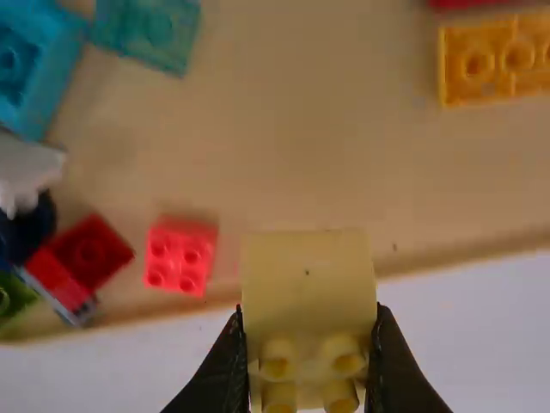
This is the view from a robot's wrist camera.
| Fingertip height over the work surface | 9.0 cm. |
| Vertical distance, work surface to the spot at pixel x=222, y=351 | 11.3 cm. |
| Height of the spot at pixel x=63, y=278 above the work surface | 2.3 cm. |
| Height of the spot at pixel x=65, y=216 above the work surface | 0.0 cm. |
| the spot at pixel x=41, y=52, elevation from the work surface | 2.1 cm. |
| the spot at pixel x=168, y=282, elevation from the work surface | 2.0 cm. |
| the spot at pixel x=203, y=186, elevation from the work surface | 0.0 cm. |
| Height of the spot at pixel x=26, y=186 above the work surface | 2.1 cm. |
